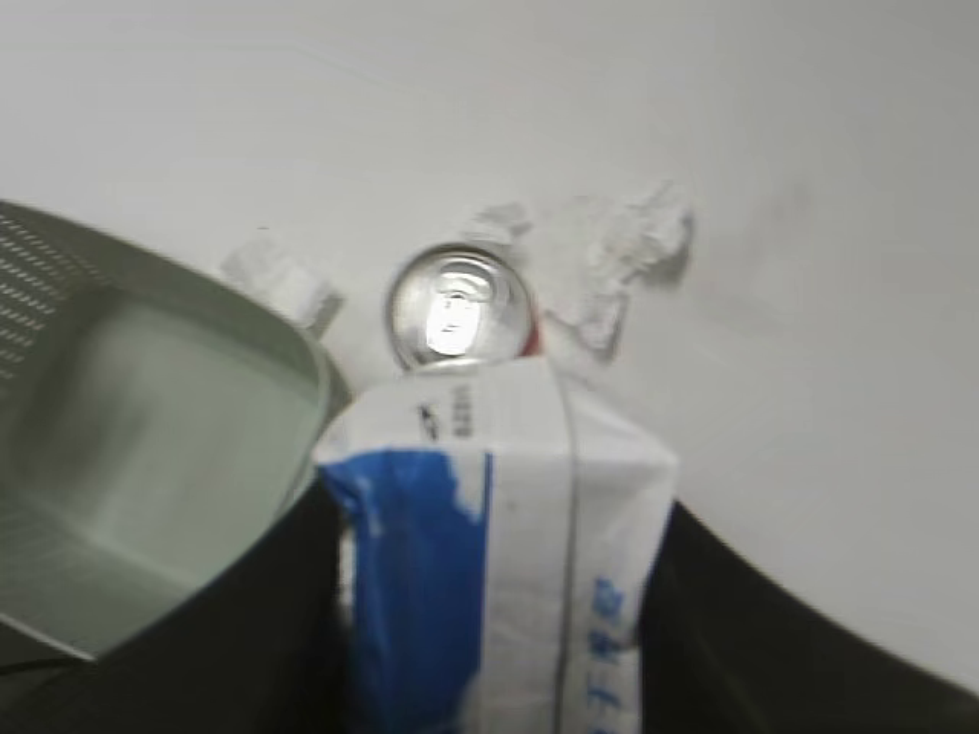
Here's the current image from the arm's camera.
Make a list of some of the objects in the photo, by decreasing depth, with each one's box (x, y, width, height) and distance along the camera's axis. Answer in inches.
- green plastic basket: [0, 202, 346, 456], 16.5 in
- soda can: [385, 243, 152, 127], 10.7 in

